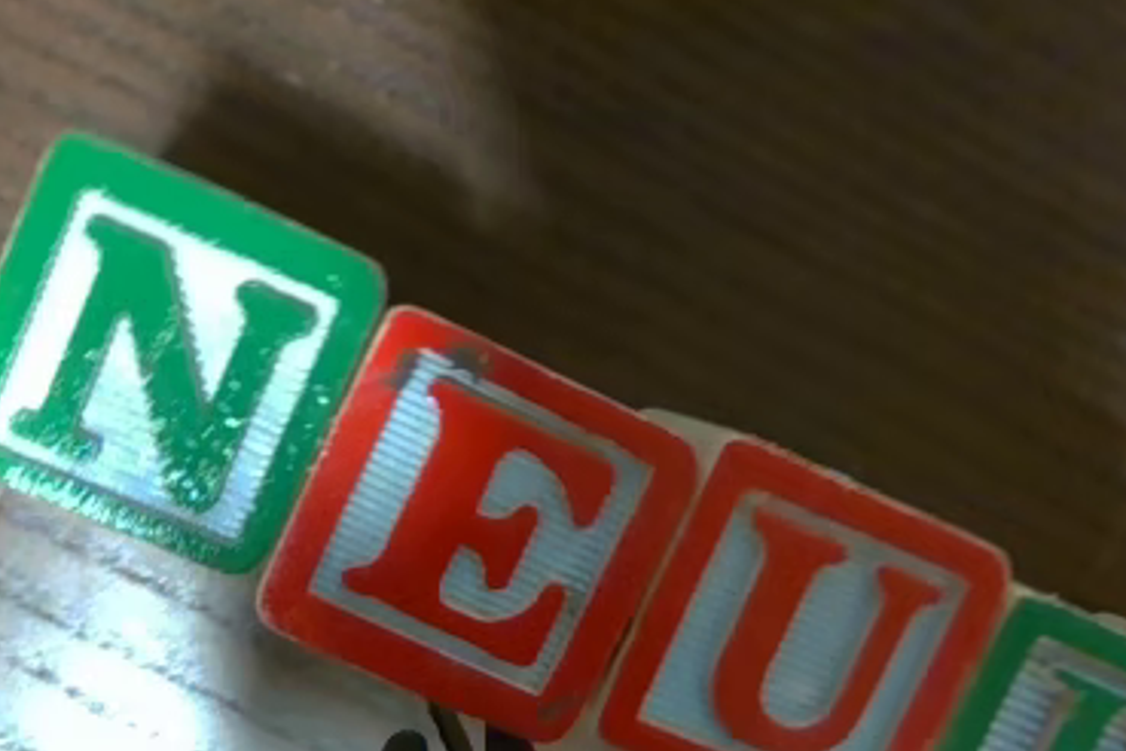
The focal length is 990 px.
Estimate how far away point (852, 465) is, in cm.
11.7
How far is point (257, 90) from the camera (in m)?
0.11
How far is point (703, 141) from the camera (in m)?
0.11
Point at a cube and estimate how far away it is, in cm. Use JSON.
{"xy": [178, 315], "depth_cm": 8.1}
